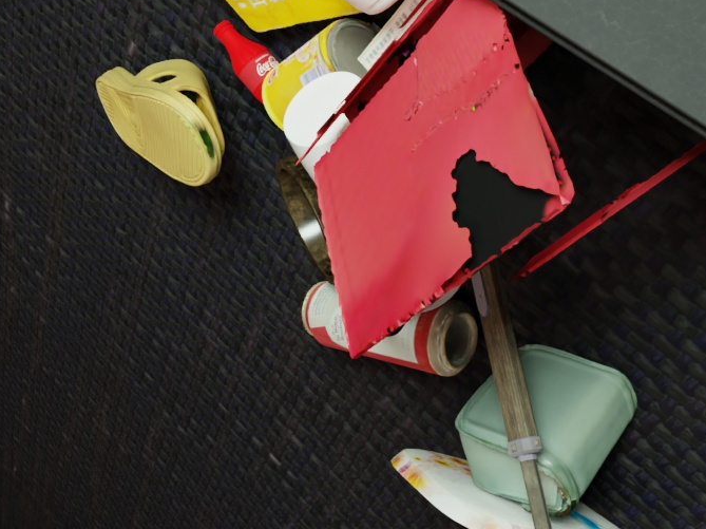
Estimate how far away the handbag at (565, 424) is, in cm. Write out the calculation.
Opposite edges: (583, 357), (494, 494)
Actual span ≈ 13.1 cm
Span in pixels = √((583 − 494)² + (494 − 357)²) = 163 px
Focal length ≈ 970 px
Depth = focal length × actual span / span in pixels = 970 × 13.1 / 163 = 78.0 cm
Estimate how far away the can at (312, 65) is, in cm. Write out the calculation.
Opposite edges: (263, 104), (378, 27)
Actual span ≈ 11.2 cm
Span in pixels = √((378 − 263)² + (104 − 27)²) = 138 px
Depth = focal length × actual span / span in pixels = 970 × 11.2 / 138 = 78.7 cm
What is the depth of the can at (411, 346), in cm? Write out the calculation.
Opposite edges: (300, 315), (478, 340)
Actual span ≈ 16.5 cm
Span in pixels = √((478 − 300)² + (340 − 315)²) = 180 px
Depth = focal length × actual span / span in pixels = 970 × 16.5 / 180 = 88.9 cm
